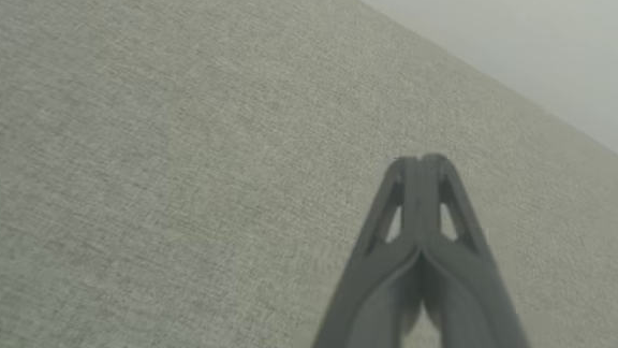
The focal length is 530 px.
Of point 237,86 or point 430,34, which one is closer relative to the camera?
point 237,86

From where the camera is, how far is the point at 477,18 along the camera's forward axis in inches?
23.96

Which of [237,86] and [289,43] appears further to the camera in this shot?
[289,43]

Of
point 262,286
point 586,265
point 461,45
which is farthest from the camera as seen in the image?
point 461,45

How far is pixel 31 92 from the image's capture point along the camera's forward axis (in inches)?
9.11

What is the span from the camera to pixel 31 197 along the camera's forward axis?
0.203 m

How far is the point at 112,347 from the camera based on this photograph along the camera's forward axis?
0.182 metres

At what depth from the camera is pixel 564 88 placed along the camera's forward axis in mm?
637

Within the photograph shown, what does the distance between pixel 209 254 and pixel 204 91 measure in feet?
0.290

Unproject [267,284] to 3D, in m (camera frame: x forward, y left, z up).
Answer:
(0.213, 0.014, -0.041)

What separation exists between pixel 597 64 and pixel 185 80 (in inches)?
21.46

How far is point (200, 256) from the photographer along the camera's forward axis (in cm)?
21.1

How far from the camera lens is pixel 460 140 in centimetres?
33.2

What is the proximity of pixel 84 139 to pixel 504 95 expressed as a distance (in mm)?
318

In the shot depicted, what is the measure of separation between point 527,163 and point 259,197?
8.14 inches

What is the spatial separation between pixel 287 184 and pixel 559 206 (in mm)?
193

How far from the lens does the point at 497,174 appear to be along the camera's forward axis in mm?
322

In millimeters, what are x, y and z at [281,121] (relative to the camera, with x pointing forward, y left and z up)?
(274, 13, 26)

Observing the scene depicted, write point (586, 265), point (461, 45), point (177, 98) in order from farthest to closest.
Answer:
point (461, 45) > point (586, 265) > point (177, 98)

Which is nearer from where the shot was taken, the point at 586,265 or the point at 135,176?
the point at 135,176

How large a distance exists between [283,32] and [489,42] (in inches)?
15.05

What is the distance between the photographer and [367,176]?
0.895ft

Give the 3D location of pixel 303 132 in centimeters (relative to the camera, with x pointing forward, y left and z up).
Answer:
(27.6, 0.2, 2.1)
